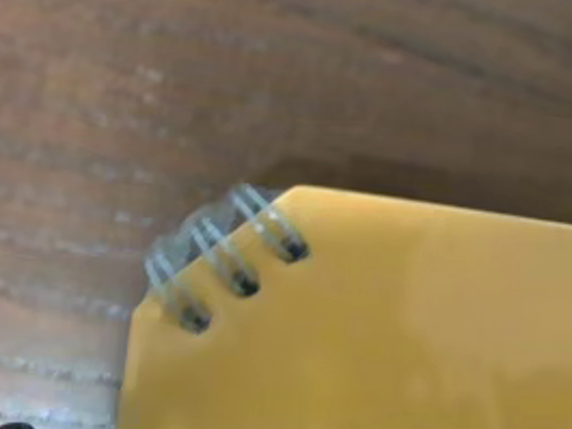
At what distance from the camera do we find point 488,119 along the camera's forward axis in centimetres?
11.5

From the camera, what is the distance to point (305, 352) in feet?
0.329

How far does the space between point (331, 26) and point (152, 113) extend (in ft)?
0.109

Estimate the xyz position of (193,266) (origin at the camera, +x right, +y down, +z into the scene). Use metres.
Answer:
(-0.013, 0.007, 0.103)

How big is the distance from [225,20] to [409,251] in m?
0.051

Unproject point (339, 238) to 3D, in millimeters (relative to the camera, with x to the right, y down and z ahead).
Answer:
(8, 3, 101)

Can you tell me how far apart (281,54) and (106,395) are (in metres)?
0.063

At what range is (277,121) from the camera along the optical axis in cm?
11.8

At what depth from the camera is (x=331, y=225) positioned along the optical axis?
0.101 meters

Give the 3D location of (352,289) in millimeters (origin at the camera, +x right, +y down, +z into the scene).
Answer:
(10, 11, 100)

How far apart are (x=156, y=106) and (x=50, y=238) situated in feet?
0.090

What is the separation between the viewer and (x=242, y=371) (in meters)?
0.101

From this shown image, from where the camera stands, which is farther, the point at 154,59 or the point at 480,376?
the point at 154,59

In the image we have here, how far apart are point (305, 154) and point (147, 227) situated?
0.094ft

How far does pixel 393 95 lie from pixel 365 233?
0.028 meters

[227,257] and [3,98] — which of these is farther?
[3,98]

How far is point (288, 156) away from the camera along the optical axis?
117 millimetres

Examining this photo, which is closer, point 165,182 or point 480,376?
point 480,376

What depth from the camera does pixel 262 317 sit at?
0.101 m

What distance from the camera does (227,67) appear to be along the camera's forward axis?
0.392 ft

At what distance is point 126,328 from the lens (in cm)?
11.8
